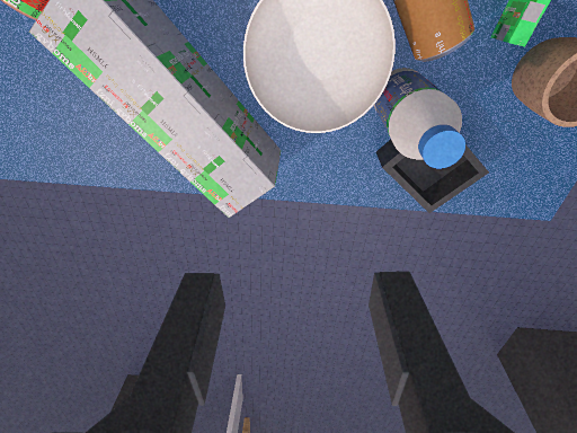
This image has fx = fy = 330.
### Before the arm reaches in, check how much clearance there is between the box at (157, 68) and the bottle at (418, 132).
11.9 cm

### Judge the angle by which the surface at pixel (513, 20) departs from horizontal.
89°

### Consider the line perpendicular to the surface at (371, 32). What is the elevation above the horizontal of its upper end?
39°

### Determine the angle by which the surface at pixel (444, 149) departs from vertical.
90°

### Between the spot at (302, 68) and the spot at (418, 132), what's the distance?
15.5 cm

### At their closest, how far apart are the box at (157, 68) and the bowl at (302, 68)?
3.4 cm

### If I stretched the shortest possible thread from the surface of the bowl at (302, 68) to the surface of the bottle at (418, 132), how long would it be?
0.9 cm

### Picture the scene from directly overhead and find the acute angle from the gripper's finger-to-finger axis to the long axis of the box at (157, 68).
53°

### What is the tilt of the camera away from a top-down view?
36°

